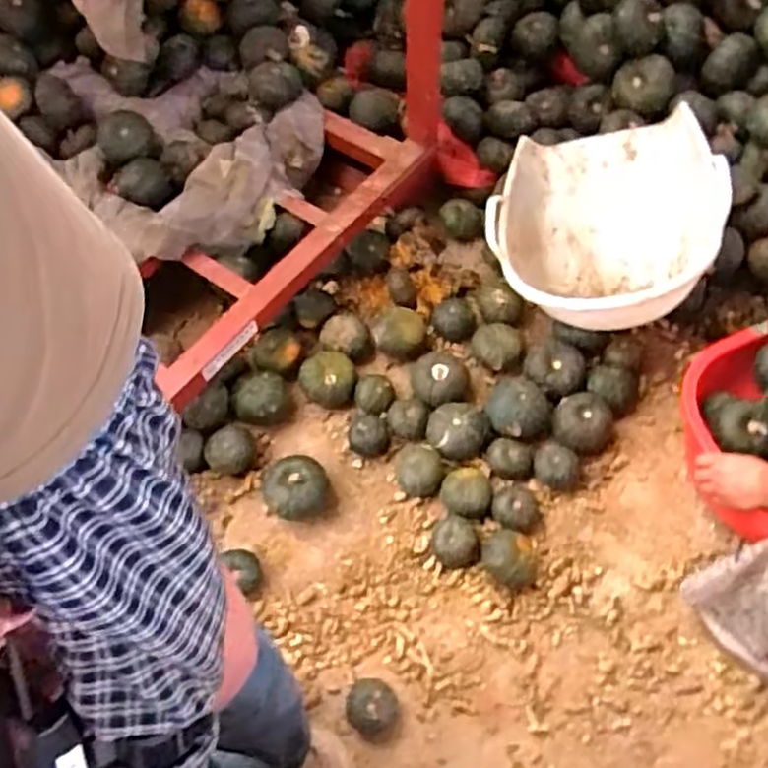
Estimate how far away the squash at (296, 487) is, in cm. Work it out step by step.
Edge pixels: (261, 488), (331, 488)
True size ≈ 12.4 cm
Apparent size = 331 − 261 = 70 px
Focal length ≈ 730 px
Depth = focal length × true size ÷ apparent size = 730 × 12.4 ÷ 70 = 129.3 cm
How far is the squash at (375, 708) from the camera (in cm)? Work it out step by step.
Edge pixels: (371, 678), (371, 738)
True size ≈ 9.3 cm
Apparent size = 738 − 678 = 60 px
Depth = focal length × true size ÷ apparent size = 730 × 9.3 ÷ 60 = 113.2 cm
